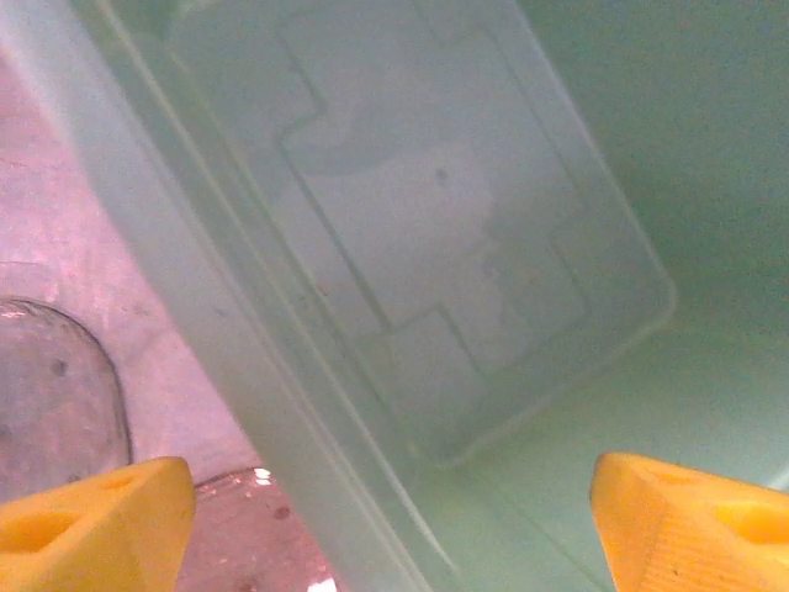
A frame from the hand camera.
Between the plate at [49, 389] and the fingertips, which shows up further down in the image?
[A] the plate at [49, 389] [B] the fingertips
[B] the fingertips
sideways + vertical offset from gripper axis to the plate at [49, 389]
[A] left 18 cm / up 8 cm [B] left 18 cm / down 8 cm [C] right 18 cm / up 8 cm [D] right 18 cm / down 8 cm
[B] left 18 cm / down 8 cm
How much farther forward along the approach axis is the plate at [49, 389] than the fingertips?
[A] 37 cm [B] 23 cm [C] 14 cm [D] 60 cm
[C] 14 cm
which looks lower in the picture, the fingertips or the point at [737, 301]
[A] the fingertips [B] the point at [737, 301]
[A] the fingertips
